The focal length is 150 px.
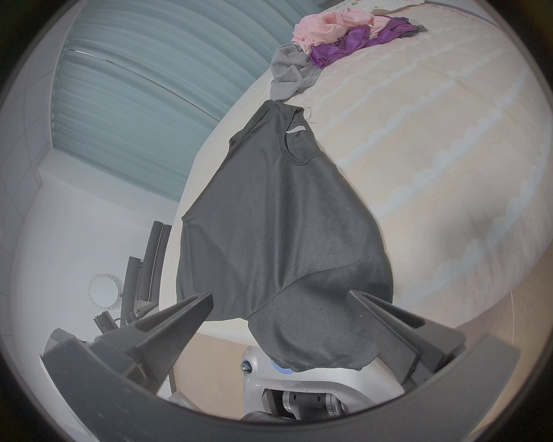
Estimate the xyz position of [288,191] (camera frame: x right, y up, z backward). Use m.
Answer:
(0.017, 0.041, -0.205)

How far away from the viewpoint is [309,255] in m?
0.147

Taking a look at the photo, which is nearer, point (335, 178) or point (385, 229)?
point (385, 229)

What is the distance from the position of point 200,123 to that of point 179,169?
808 millimetres

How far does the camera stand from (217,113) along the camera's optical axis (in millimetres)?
1300

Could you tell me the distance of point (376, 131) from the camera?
14.2 cm

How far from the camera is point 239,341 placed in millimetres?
205

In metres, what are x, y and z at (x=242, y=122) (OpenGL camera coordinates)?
(-0.137, 0.400, -0.532)

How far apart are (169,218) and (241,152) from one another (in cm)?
255.0

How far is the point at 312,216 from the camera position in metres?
0.162

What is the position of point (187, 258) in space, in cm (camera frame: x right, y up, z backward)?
(-28.5, -12.1, -42.7)

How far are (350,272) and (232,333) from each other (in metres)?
0.215

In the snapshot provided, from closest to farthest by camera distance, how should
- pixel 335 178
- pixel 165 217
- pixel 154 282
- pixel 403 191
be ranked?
pixel 403 191 < pixel 335 178 < pixel 154 282 < pixel 165 217

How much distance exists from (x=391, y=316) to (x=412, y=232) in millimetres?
82

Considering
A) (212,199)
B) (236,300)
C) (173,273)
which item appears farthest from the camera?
(173,273)

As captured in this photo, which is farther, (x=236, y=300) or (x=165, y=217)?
(x=165, y=217)

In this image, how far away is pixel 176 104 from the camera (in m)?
1.126

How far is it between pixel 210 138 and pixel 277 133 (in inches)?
42.34

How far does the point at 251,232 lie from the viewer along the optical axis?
0.774 ft

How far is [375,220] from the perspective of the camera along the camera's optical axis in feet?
0.402

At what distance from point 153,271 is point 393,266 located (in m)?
2.484

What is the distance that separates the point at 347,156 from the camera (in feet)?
0.538

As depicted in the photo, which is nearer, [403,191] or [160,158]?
[403,191]
